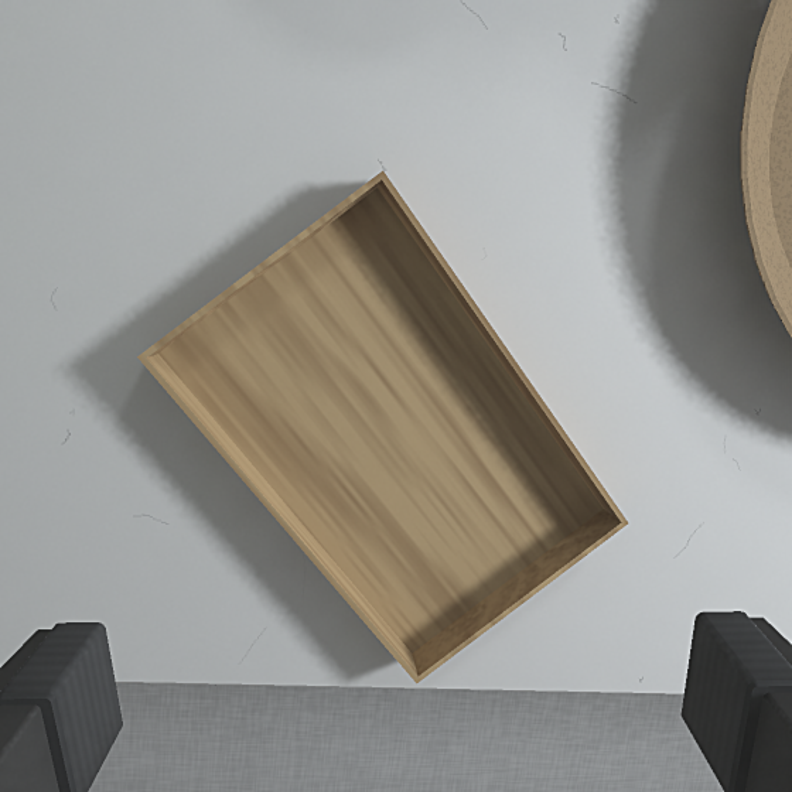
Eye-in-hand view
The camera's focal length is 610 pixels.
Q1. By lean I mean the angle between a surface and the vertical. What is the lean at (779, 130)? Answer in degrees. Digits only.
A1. 89

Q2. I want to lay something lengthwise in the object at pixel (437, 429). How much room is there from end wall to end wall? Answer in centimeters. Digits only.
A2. 16.9

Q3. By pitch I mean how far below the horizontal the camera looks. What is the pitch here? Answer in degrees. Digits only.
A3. 78

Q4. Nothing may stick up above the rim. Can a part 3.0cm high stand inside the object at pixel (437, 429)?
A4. no

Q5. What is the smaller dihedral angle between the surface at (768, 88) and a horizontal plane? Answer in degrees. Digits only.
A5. 34

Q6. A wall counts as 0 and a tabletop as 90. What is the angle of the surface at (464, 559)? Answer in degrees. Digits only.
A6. 90

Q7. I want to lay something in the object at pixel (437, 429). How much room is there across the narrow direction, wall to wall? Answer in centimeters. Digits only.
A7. 10.7

